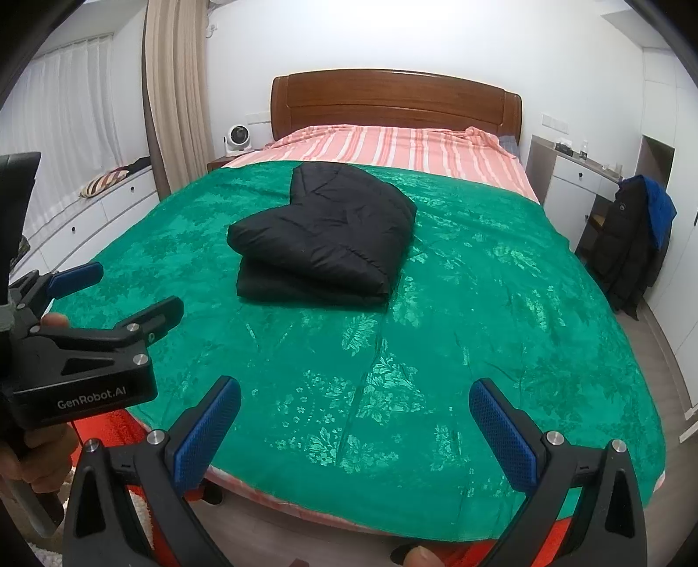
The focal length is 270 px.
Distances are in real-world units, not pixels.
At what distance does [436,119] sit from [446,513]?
6.616 feet

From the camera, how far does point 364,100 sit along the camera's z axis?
1615 mm

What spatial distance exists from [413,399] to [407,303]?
0.620 ft

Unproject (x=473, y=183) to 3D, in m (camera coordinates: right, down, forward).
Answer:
(0.576, -0.477, 1.109)

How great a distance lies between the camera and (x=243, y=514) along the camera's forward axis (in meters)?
0.581

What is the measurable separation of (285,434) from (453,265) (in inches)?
18.81

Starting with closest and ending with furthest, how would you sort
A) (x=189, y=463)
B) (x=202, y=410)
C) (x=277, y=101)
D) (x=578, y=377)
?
(x=189, y=463) → (x=202, y=410) → (x=578, y=377) → (x=277, y=101)

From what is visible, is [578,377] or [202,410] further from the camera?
[578,377]

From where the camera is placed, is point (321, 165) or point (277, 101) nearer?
point (321, 165)

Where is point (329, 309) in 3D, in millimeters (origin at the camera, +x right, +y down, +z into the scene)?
(-33, 44, 463)

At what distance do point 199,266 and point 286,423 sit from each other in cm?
44.6

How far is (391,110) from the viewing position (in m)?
1.604

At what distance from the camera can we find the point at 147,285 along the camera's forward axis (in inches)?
20.67

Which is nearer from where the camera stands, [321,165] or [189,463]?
[189,463]

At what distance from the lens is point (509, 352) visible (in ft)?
1.262

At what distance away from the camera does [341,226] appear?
480 mm

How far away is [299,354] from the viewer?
15.29 inches

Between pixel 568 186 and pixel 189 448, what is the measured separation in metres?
2.046

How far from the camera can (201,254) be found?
617 millimetres

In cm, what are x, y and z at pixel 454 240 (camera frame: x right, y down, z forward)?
(27.5, -11.5, 66.2)

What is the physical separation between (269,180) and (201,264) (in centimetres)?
56.3

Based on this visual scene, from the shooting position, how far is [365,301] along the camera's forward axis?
45.6cm

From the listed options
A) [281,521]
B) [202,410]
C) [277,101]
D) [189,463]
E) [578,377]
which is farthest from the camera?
[277,101]
